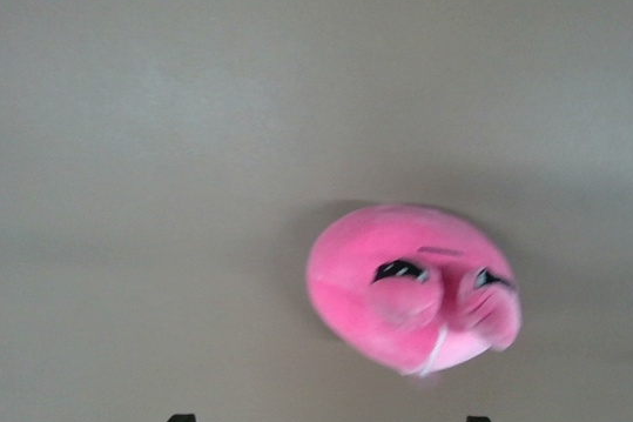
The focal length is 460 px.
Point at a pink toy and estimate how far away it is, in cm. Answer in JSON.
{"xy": [406, 280], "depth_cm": 30.6}
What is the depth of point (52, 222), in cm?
47.3
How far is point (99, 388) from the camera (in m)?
0.527
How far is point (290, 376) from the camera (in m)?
0.528
